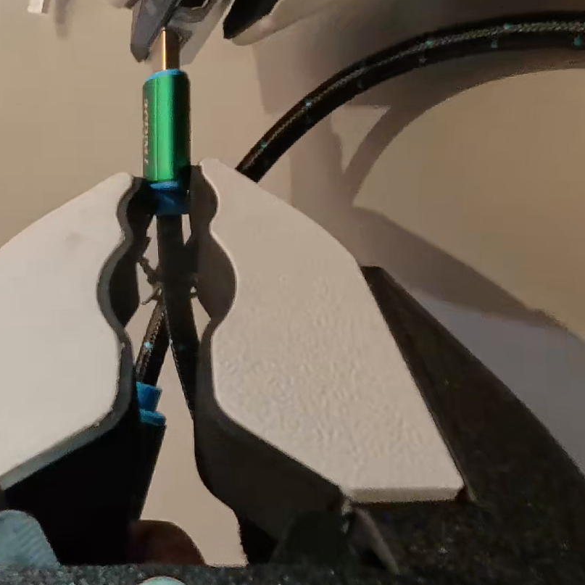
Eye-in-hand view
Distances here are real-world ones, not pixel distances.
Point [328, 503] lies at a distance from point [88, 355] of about 3 centimetres.
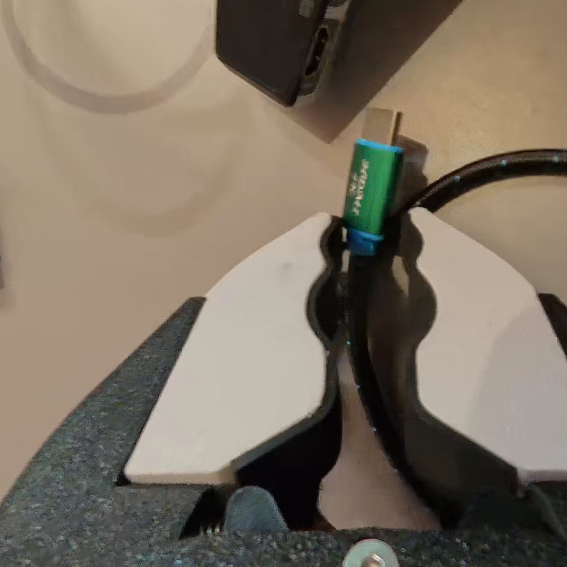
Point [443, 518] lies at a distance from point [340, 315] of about 7 centimetres.
